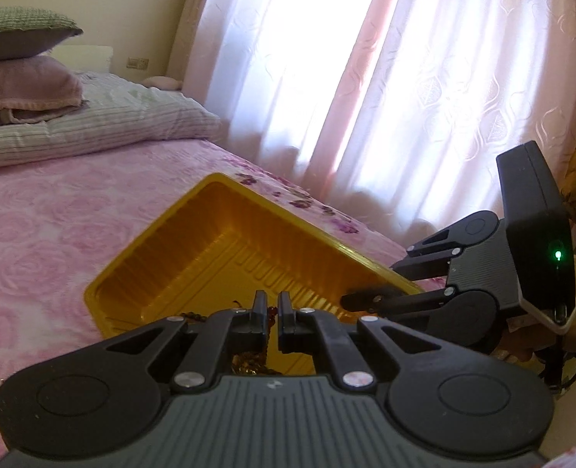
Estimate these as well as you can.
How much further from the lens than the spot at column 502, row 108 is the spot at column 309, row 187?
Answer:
approximately 52.4 centimeters
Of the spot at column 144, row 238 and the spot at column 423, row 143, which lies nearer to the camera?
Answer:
the spot at column 144, row 238
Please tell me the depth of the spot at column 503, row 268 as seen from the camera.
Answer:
approximately 13.8 centimeters
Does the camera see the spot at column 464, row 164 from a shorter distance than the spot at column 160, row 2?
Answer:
yes
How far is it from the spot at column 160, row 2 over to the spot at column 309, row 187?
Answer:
approximately 172.6 centimeters
